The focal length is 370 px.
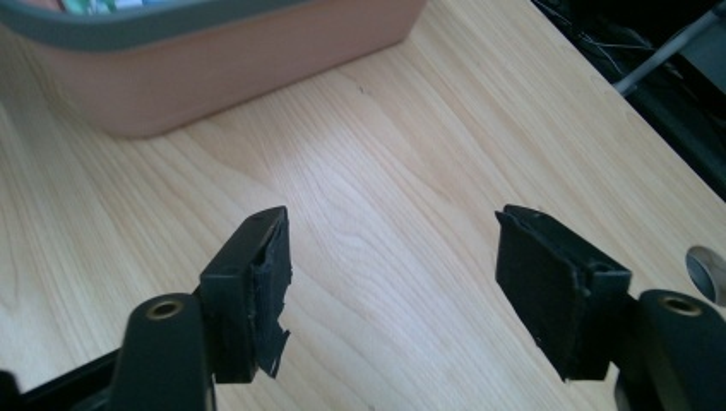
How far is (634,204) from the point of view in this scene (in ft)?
1.006

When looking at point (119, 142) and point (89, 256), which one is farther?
point (119, 142)

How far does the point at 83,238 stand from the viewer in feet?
0.610

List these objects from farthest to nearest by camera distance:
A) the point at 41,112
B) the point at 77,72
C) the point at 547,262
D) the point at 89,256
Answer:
the point at 41,112, the point at 89,256, the point at 77,72, the point at 547,262

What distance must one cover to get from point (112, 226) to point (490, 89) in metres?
0.291

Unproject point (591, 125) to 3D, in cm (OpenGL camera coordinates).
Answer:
(20.7, 7.2, -33.4)

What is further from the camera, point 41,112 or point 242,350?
point 41,112

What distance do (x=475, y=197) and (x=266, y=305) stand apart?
21.3 centimetres

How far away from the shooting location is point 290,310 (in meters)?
0.199

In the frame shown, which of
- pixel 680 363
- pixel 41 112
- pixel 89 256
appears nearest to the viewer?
pixel 680 363

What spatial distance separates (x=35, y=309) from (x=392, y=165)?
0.206m

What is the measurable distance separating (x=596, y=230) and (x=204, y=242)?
0.277 meters

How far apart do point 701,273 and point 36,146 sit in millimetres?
465

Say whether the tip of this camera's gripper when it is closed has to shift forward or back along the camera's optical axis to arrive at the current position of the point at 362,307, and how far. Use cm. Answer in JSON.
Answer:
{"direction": "forward", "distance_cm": 9.8}

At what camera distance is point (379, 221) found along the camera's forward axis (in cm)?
23.6

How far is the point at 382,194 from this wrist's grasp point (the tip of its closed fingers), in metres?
0.133

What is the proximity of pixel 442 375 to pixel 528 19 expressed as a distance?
354 millimetres

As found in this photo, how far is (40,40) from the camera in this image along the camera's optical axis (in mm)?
138

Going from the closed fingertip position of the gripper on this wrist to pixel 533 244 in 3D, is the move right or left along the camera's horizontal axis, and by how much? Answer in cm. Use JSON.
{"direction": "right", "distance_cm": 2.9}

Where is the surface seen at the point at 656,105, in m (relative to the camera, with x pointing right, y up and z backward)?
(1.262, 0.428, -1.584)

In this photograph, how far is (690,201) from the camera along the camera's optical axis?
32.8 centimetres

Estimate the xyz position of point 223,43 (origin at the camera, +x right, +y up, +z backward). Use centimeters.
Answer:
(-7.0, 8.1, -18.5)

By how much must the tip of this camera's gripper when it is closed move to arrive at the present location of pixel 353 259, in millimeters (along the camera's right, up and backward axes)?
(-14, -26, -108)

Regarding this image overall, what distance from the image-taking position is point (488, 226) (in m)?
0.257

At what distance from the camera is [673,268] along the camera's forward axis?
289 millimetres

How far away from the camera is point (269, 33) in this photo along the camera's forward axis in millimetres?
200
